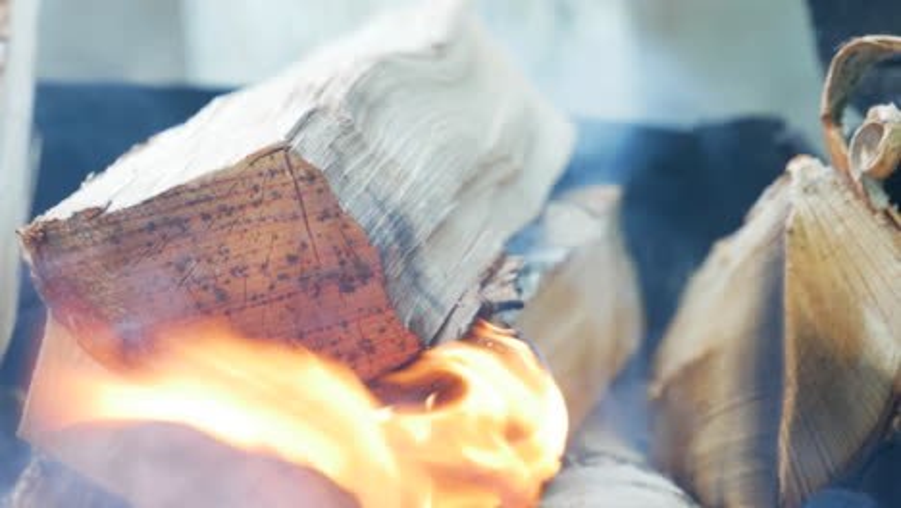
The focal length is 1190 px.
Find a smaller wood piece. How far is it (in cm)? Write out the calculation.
Position in the image: (582, 297)
Edge pixels: (578, 426), (582, 189)
Size in the image = √((582 − 578)² + (426 − 189)²) = 237 px
True size ≈ 8.0 cm
Distance from the camera = focal length × true size ÷ size in the image = 1190 × 8.0 ÷ 237 = 40.2 cm
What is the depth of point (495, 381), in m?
0.293
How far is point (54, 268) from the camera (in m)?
0.274
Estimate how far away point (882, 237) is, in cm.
30.3
